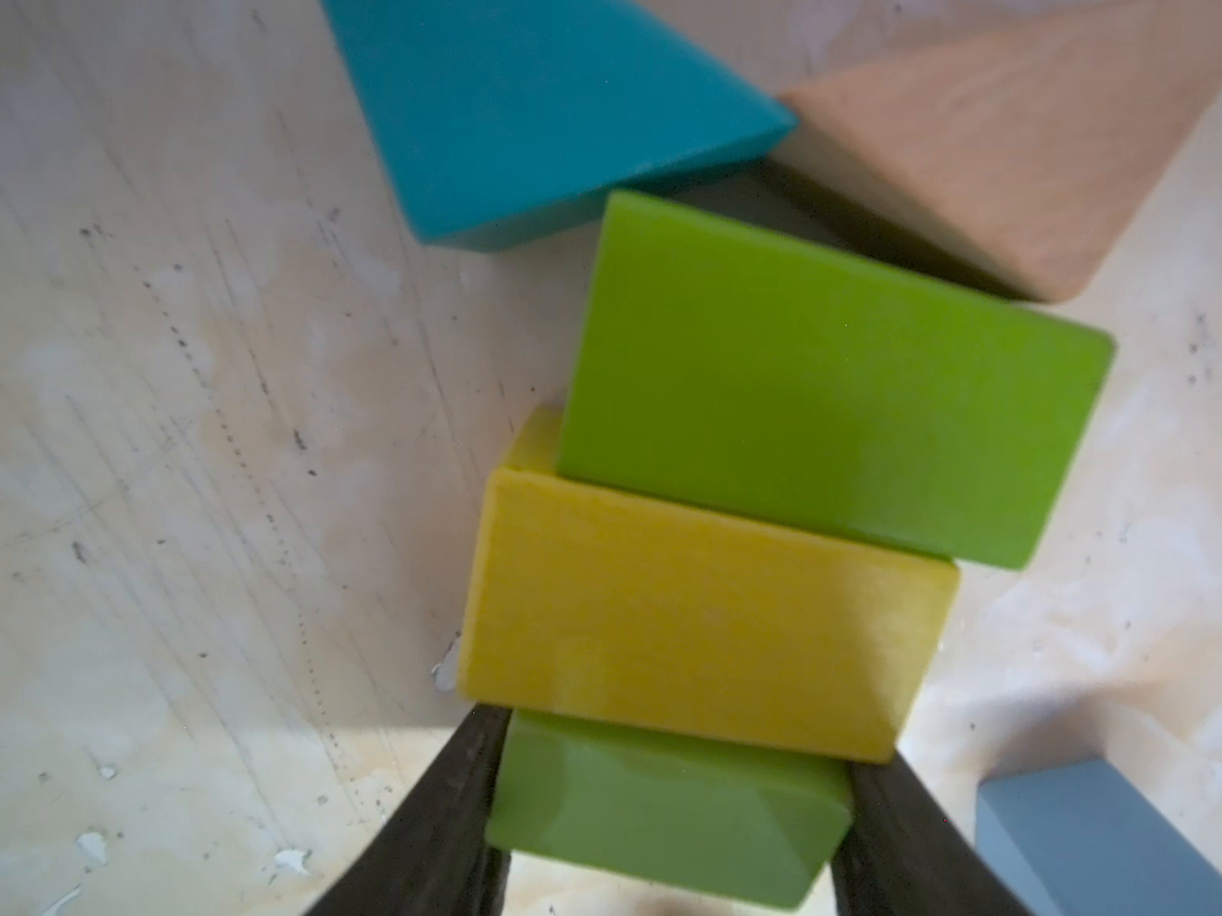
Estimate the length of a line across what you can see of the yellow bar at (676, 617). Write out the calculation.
Real size: about 5.8 cm
Edge pixels: (477, 539), (909, 709)
Size in pixels = sqrt((909 - 477)^2 + (709 - 539)^2) = 464 px
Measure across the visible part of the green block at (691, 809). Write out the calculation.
Real size: about 4.8 cm
Edge pixels: (500, 768), (840, 841)
Size in pixels = sqrt((840 - 500)^2 + (841 - 768)^2) = 348 px
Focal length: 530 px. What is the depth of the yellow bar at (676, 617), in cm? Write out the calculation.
Depth = focal length * real size / size in pixels = 530 * 5.8 / 464 = 6.6 cm
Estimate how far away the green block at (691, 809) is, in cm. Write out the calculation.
Depth = focal length * real size / size in pixels = 530 * 4.8 / 348 = 7.3 cm
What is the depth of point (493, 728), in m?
0.080
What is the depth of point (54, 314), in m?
0.076
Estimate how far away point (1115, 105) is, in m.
0.056
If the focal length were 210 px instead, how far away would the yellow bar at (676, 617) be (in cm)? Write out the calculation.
Depth = focal length * real size / size in pixels = 210 * 5.8 / 464 = 2.6 cm
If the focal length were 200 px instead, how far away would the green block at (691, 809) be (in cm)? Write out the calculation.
Depth = focal length * real size / size in pixels = 200 * 4.8 / 348 = 2.8 cm
